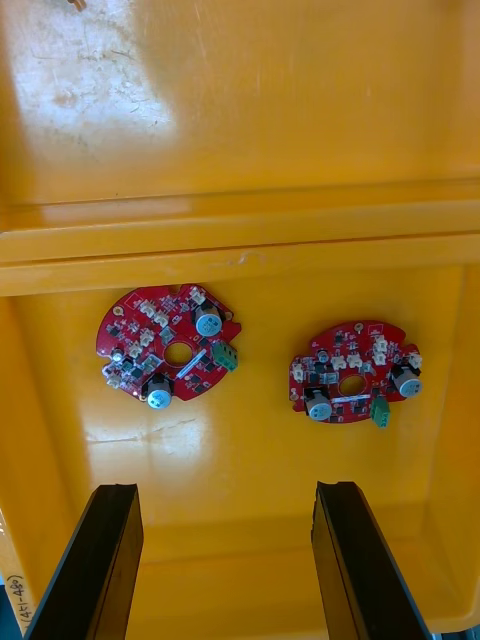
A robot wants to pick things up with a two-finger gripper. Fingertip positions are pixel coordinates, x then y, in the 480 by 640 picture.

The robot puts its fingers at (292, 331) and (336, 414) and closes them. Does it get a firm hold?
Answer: Yes

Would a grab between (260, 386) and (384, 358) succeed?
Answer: No

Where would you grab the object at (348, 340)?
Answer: [[321, 425], [322, 314]]

